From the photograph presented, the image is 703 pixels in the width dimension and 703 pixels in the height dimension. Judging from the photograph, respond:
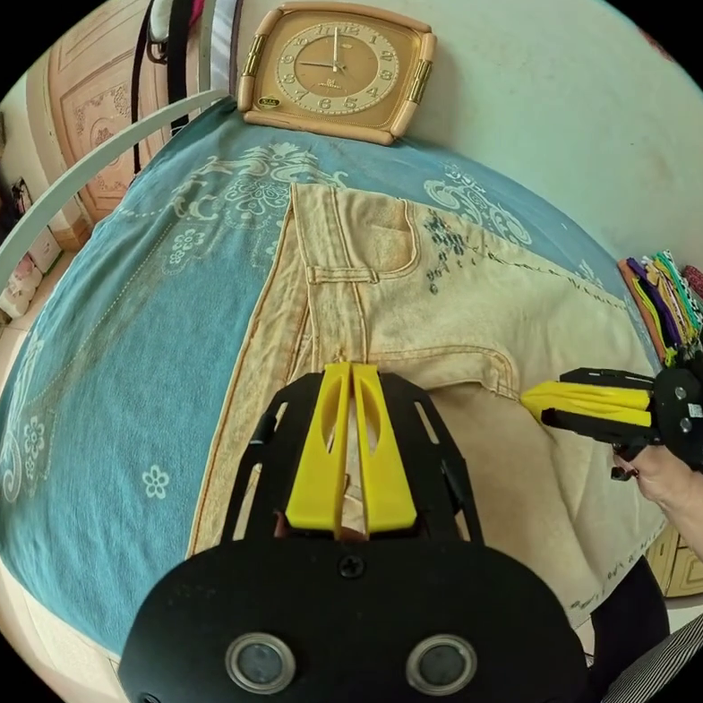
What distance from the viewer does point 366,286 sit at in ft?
0.704

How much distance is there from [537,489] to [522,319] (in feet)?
0.628

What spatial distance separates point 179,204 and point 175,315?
6.87 inches

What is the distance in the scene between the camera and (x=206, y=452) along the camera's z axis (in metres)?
0.146

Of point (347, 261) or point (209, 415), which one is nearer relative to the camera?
point (209, 415)

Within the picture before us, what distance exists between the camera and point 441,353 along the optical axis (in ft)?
0.643

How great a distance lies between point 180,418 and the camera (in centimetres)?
15.1

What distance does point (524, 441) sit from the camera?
173 mm

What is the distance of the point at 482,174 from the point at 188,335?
27.71 inches

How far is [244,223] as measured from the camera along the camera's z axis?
0.248m

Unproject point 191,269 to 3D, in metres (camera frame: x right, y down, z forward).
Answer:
(-0.153, -0.082, 0.209)

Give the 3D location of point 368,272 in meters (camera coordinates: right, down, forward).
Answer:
(0.015, -0.070, 0.220)

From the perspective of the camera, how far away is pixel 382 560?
0.044 meters

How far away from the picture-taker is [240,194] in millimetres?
270

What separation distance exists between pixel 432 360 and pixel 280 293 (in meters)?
0.137

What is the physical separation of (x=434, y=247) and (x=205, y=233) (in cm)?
25.1

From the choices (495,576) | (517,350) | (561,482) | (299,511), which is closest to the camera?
(495,576)

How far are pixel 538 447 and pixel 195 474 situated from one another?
0.270 meters

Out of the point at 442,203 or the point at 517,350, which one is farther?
the point at 442,203

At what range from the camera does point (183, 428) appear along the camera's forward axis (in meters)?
0.149

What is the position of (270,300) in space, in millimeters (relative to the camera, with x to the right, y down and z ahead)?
(-68, -43, 204)

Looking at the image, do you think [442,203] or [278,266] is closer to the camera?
[278,266]

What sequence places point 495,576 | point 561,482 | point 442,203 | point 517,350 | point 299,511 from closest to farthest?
point 495,576 → point 299,511 → point 561,482 → point 517,350 → point 442,203
